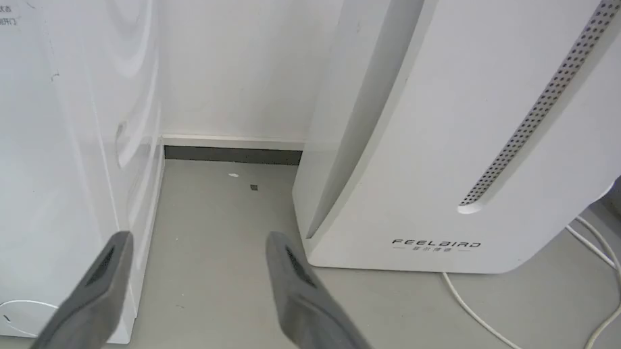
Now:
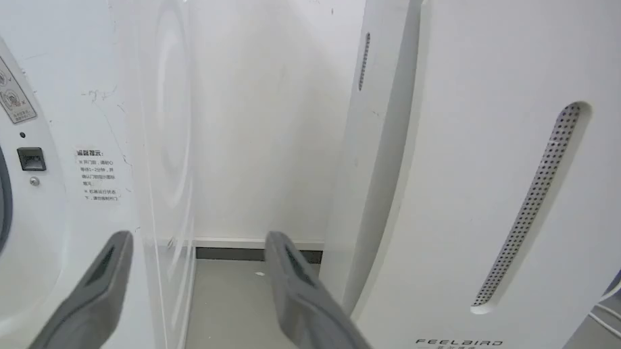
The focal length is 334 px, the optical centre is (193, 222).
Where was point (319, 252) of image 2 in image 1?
[298, 153]
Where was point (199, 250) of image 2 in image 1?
[167, 148]
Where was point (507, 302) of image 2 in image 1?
[497, 201]
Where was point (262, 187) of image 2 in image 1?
[240, 72]
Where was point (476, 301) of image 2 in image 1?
[464, 200]
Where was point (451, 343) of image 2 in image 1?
[428, 243]
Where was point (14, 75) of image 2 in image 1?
out of view
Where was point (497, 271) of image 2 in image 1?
[494, 167]
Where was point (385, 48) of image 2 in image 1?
out of view
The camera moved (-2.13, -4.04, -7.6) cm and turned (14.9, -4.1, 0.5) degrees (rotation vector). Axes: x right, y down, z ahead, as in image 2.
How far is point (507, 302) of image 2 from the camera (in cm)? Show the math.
Match in image 1: (497, 201)
Lens distortion: too large to triangulate
Depth ≈ 49.7 cm
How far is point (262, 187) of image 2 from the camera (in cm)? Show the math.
Match in image 1: (240, 72)
Lens distortion: small
Without the rotation = (240, 72) rotated by (-14.9, 4.1, -0.5) degrees = (259, 166)
Parallax in y = 166 − 187 = -21 px
Pixels from centre = 166 − 222 = -56 px
Depth = (focal length × move down − pixels from centre × move ahead) / parallax = (334 × (-4.04) − (-56) × (-7.6)) / (-21) = (-1349.36 − 425.6) / (-21) = -1774.96 / (-21) = 84.5 cm
